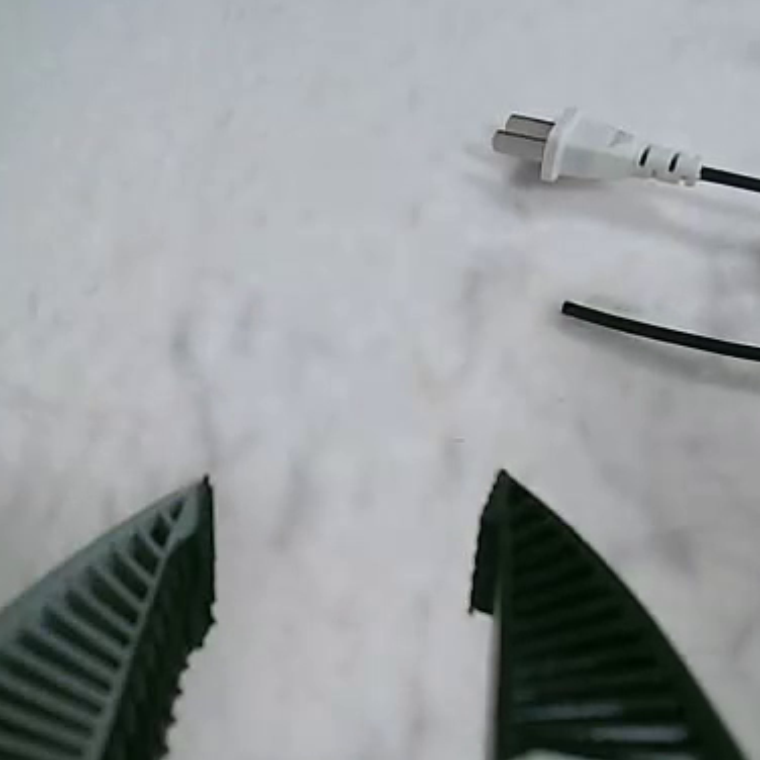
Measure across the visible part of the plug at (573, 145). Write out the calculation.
Actual size ~ 4.5 cm
Edge pixels: (493, 143), (671, 148)
Size in the image = sqrt((671 - 493)**2 + (148 - 143)**2) = 178 px
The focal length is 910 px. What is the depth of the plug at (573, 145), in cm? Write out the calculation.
Distance from the camera = focal length * actual size / size in the image = 910 * 4.5 / 178 = 23.0 cm
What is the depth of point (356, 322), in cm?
23.3
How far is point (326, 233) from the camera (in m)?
0.249
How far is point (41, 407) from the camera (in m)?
0.229
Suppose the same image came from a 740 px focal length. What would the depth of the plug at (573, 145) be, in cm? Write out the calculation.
Distance from the camera = focal length * actual size / size in the image = 740 * 4.5 / 178 = 18.7 cm
